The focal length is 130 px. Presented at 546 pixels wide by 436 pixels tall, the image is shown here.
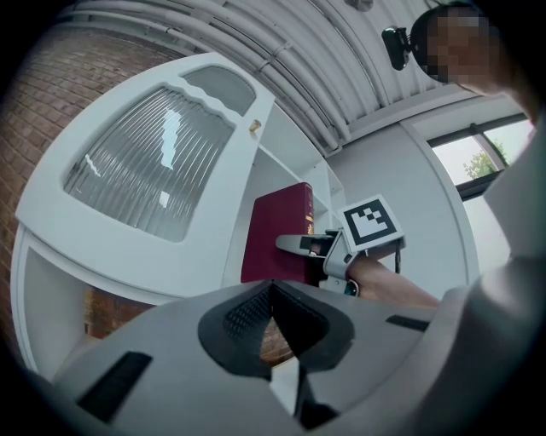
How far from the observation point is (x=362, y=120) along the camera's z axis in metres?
1.093

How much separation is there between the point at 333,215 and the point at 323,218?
0.067 meters

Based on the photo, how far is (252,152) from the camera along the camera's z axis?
0.797 ft

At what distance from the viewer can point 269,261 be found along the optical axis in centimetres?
24.4

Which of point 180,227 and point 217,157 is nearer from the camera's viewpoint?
point 180,227

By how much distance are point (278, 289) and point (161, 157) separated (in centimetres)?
21.1

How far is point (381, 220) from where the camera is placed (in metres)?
0.127

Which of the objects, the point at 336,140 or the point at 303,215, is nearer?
the point at 303,215

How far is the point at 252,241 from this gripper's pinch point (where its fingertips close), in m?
0.190

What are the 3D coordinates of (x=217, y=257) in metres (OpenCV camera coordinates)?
(-0.071, 0.052, 0.155)

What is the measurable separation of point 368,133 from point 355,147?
223 millimetres

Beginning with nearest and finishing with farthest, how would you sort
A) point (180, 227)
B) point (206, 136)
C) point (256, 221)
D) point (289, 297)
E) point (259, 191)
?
point (289, 297)
point (180, 227)
point (206, 136)
point (256, 221)
point (259, 191)

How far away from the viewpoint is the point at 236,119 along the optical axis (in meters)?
0.231

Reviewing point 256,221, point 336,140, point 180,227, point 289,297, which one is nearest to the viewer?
point 289,297

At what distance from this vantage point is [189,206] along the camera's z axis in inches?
5.83

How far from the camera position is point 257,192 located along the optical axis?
456 millimetres

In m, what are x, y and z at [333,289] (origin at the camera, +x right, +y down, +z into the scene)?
(0.079, 0.095, 0.146)

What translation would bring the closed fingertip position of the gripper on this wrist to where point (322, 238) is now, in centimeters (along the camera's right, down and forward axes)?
(6.2, -2.3, 6.4)

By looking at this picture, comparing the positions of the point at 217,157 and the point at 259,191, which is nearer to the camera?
the point at 217,157

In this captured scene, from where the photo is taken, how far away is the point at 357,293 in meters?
0.134

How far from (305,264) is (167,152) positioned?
26.8cm

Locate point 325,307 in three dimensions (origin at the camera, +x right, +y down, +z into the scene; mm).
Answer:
(30, 51, 61)

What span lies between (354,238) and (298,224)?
0.114 m

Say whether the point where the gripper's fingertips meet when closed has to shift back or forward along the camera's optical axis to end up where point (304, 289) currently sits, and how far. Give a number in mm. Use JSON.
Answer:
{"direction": "back", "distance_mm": 23}

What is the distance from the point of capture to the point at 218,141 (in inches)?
7.78

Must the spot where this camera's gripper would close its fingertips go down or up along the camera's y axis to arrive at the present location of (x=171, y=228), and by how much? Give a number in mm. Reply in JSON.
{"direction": "up", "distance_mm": 40}

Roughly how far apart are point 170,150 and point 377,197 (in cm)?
29.3
